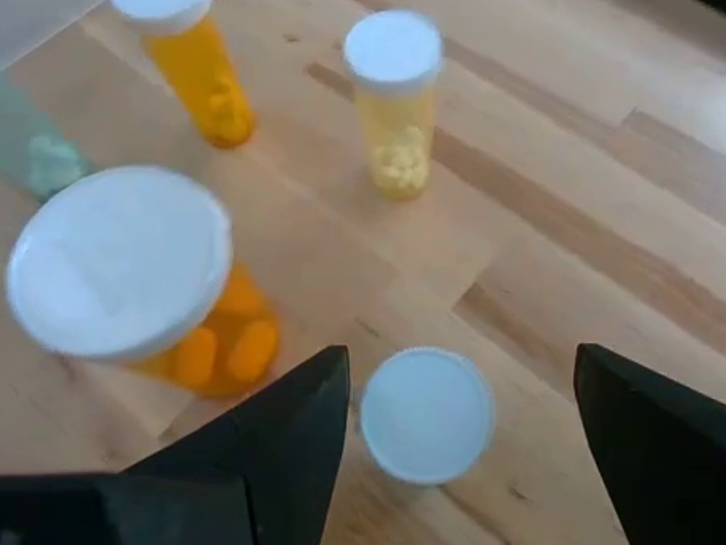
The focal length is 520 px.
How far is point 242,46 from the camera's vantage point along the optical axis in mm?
215

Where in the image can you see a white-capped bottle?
[426, 412]

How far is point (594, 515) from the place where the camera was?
0.464 ft

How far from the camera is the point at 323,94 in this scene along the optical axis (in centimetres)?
20.2

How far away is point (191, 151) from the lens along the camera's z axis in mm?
199

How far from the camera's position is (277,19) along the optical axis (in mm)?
217

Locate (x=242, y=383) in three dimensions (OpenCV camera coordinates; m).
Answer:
(-0.036, 0.034, 0.160)

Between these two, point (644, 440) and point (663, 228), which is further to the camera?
point (663, 228)

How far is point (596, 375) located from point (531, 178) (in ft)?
0.358

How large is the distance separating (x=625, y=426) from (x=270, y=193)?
0.471 feet

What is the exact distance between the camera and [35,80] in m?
0.220

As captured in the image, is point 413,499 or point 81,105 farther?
point 81,105

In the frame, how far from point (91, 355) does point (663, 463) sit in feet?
0.341

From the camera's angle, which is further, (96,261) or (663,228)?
(663,228)

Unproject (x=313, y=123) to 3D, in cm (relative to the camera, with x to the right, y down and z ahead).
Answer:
(-1.8, -5.7, 19.8)

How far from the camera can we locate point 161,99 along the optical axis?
21.0 centimetres

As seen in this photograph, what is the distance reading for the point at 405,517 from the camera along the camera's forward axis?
0.480ft

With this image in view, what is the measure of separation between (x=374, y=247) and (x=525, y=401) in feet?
0.233
